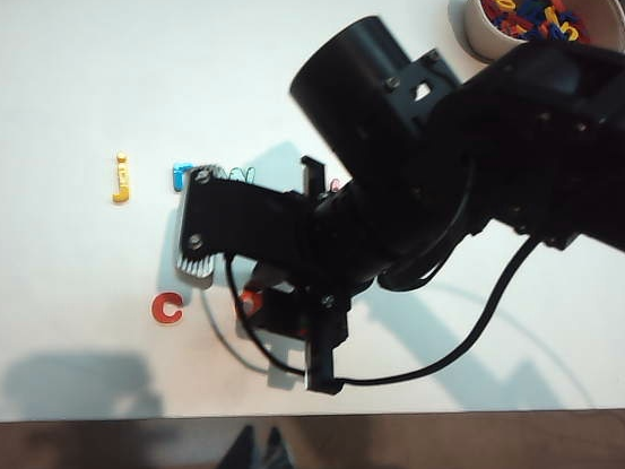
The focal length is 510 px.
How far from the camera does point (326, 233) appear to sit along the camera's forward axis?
29.6 cm

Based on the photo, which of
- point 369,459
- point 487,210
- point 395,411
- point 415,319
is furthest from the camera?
point 369,459

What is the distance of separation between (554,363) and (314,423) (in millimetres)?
717

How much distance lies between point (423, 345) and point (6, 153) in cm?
37.3

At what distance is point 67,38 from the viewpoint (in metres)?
0.45

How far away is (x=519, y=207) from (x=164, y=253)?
0.29m

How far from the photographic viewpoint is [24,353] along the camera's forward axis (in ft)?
1.19

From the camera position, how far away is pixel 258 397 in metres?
0.39

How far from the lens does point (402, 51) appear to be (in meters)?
0.26

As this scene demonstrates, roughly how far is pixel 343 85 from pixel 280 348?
232 mm

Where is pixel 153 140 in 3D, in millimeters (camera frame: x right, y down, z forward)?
(-136, -80, 440)

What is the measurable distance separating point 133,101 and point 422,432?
971 mm

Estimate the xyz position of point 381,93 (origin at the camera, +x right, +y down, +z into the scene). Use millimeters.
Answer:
(32, -66, 241)

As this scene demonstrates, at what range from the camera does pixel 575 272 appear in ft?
1.66

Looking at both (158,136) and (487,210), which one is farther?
(158,136)

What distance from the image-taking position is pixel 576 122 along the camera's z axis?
0.18 metres

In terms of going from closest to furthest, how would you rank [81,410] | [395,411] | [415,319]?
[81,410] < [395,411] < [415,319]

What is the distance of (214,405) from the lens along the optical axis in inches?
15.09

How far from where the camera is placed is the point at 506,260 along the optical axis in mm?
492

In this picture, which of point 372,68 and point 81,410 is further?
point 81,410

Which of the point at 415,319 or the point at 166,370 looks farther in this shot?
the point at 415,319

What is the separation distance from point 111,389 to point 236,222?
17.5 cm

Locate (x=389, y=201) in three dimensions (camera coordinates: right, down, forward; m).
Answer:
(0.039, -0.017, 0.260)
